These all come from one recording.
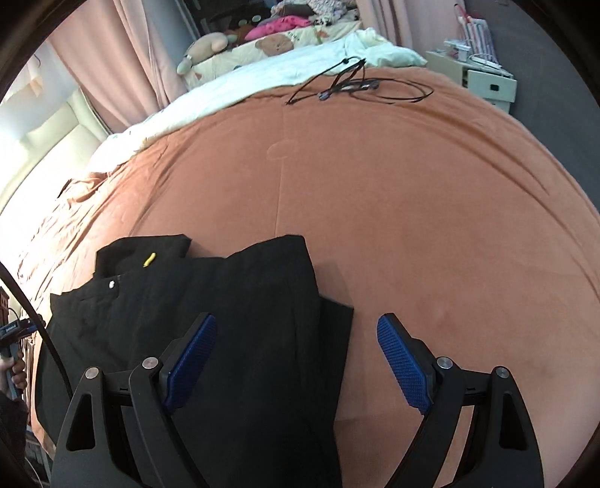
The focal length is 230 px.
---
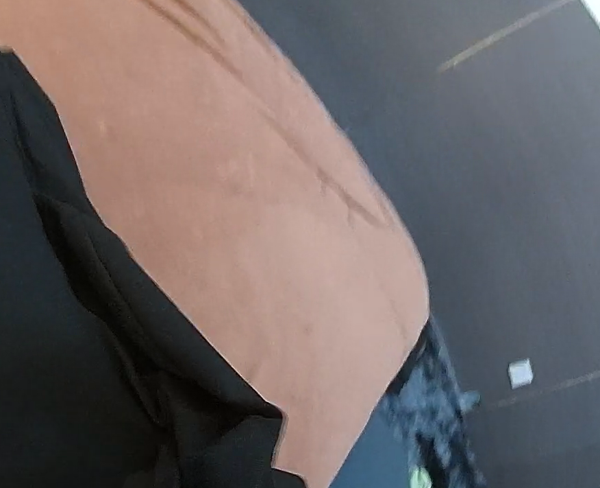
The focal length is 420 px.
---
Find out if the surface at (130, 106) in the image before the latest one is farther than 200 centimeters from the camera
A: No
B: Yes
A: No
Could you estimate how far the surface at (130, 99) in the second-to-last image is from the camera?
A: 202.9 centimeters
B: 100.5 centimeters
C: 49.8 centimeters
B: 100.5 centimeters
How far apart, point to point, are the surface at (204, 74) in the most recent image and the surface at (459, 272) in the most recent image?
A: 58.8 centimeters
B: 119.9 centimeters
B: 119.9 centimeters
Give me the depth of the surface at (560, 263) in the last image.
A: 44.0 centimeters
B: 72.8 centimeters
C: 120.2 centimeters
C: 120.2 centimeters
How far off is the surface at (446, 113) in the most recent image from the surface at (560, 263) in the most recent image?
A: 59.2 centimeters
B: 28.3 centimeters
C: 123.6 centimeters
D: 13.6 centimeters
A: 59.2 centimeters
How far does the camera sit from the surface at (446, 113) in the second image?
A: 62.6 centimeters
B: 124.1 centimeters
B: 124.1 centimeters
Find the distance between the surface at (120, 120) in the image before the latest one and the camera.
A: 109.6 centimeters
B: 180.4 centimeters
A: 109.6 centimeters
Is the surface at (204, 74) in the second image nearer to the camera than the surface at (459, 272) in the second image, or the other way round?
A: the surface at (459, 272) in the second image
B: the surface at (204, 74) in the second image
B: the surface at (204, 74) in the second image
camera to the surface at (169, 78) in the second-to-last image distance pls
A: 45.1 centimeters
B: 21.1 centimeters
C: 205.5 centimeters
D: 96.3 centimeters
D: 96.3 centimeters
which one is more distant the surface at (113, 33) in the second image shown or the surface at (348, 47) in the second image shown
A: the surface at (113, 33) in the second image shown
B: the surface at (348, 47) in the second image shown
B: the surface at (348, 47) in the second image shown
